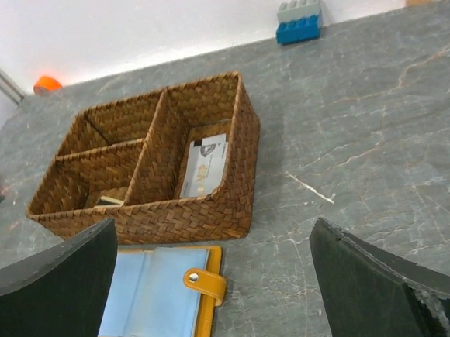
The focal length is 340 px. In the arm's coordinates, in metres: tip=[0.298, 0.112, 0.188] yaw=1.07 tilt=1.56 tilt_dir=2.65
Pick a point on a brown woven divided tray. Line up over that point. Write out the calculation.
Brown woven divided tray: pixel (119, 160)
Where the gripper would land: (295, 331)
Gap right in the image ≈ -0.184 m
Gap up in the image ≈ 0.211 m
Image right, in the arm's axes = (cos(yaw), sin(yaw)) = (cos(1.07), sin(1.07)) = (0.480, 0.877)
Image up, in the arm's axes = (-sin(yaw), cos(yaw)) = (-0.877, 0.480)
Move = gap right * image right + gap up * image up = -0.184 * (0.480, 0.877) + 0.211 * (-0.877, 0.480) = (-0.273, -0.060) m
Target = tip + move = (0.298, 0.112) + (-0.273, -0.060) = (0.025, 0.052) m
Length of the move = sqrt((-0.273)^2 + (-0.060)^2) = 0.280 m
Lined up before moving (within 0.02 m)? 0.280 >= 0.02, so no
